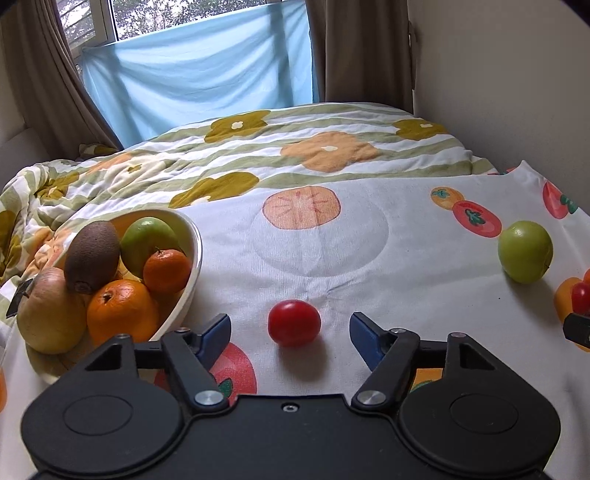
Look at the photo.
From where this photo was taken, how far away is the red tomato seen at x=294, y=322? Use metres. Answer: The camera is 0.166 meters from the red tomato seen at x=294, y=322.
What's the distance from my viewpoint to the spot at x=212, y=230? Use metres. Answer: I'd say 0.276 meters.
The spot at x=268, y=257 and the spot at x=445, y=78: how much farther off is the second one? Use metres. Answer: About 0.633 meters further away.
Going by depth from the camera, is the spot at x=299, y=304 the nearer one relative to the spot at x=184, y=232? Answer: yes
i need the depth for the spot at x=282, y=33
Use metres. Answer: It's roughly 1.092 meters from the lens.
